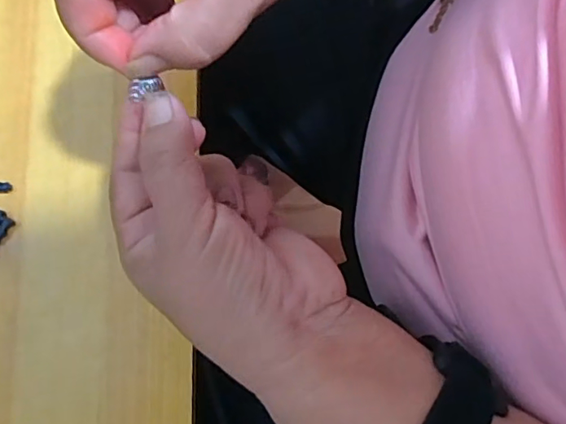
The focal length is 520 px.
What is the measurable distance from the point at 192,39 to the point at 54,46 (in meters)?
0.160

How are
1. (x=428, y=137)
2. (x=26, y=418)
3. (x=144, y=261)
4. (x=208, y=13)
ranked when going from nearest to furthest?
(x=208, y=13), (x=144, y=261), (x=428, y=137), (x=26, y=418)

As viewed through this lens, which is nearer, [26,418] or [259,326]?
[259,326]

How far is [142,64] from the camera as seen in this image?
0.192 meters

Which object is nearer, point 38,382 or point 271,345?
point 271,345

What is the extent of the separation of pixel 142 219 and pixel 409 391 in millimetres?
124

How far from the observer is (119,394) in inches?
10.60

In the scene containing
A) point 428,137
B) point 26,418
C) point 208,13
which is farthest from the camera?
point 26,418

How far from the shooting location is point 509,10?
20.5 centimetres

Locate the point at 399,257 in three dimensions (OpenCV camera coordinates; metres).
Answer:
(0.060, 0.023, 0.271)

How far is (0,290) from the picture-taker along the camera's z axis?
27.4 cm

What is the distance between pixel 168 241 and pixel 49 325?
0.132 m

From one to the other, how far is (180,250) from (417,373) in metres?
0.101

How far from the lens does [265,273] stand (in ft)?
0.624

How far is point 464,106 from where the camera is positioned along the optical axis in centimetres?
21.0

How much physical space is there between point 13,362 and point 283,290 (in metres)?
0.168

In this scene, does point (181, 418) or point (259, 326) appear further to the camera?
point (181, 418)

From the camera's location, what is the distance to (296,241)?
22.5 centimetres

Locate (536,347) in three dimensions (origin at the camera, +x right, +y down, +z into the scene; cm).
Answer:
(9.5, 5.1, 19.9)

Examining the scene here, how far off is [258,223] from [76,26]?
10.4cm

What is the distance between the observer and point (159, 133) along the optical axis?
188 mm

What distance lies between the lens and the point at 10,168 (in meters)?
0.285

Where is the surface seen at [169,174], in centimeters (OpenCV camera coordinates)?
(-4.0, -1.3, 18.4)
